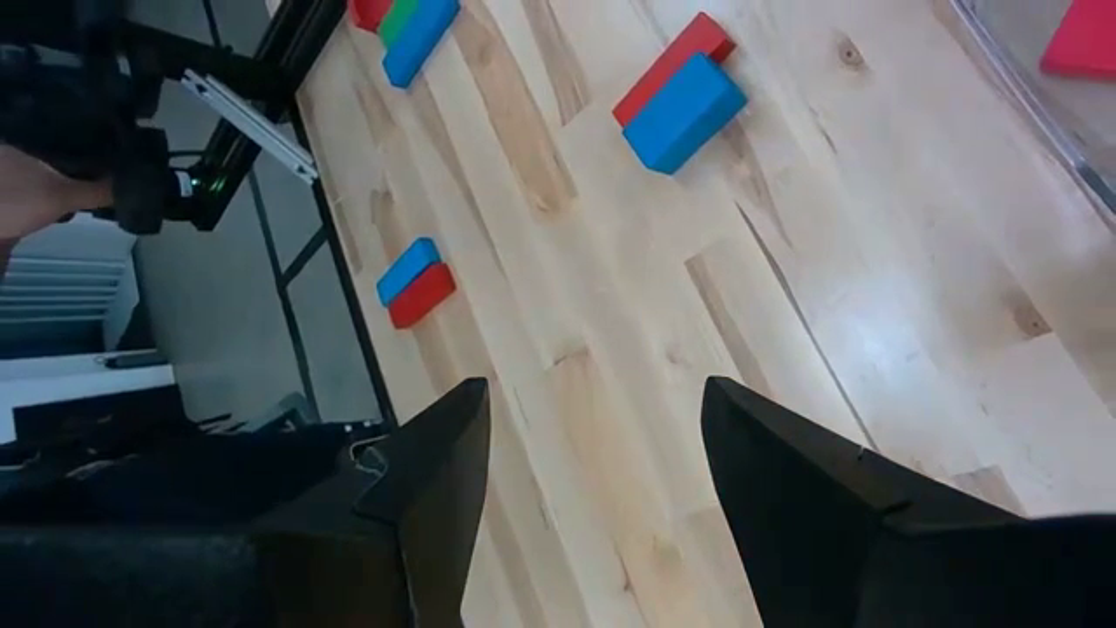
Hey, how wide's the blue block @ (700,102)?
[A] 38 millimeters [B] 59 millimeters
Answer: [A]
Work out how long the blue block @ (700,102) is.
[A] 127 millimeters [B] 555 millimeters [C] 60 millimeters [D] 265 millimeters
Answer: [C]
Which object has the greater depth, the red block @ (431,288) or the blue block @ (700,102)?
[A] the red block [B] the blue block
Answer: [A]
